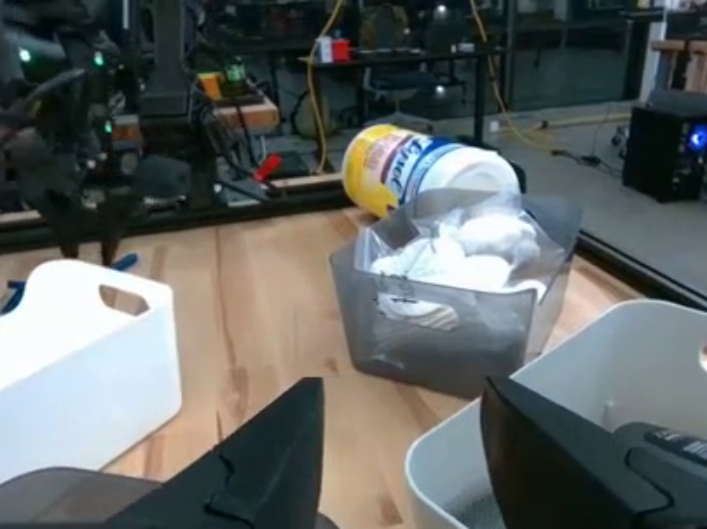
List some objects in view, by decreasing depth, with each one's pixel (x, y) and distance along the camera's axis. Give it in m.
yellow wipes canister: [384, 166]; 0.610 m
gray plastic bin: [491, 334]; 0.341 m

